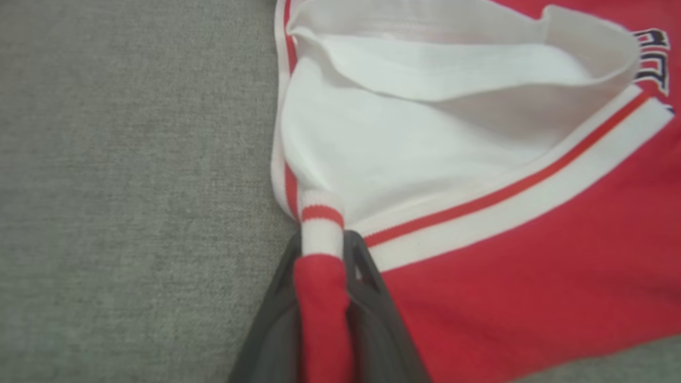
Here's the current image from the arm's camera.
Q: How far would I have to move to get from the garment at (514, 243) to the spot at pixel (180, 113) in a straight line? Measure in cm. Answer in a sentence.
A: The 3D distance between the garment at (514, 243) and the spot at pixel (180, 113) comes to 11.6 cm.
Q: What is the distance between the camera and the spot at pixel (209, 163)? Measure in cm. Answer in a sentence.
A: Seen from the camera, the spot at pixel (209, 163) lies at a depth of 10.9 cm.
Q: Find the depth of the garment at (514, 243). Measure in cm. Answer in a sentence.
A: The range from the camera to the garment at (514, 243) is 10.1 cm.
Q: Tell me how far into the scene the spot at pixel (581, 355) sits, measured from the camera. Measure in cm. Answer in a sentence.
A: The distance between the camera and the spot at pixel (581, 355) comes out to 9.1 cm.
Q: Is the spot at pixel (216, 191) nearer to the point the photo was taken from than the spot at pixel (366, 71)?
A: Yes.
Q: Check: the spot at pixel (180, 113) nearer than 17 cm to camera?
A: Yes.
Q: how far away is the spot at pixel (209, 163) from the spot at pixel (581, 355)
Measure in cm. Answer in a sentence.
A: A string stretched from the spot at pixel (581, 355) to the spot at pixel (209, 163) would measure 12.2 cm.
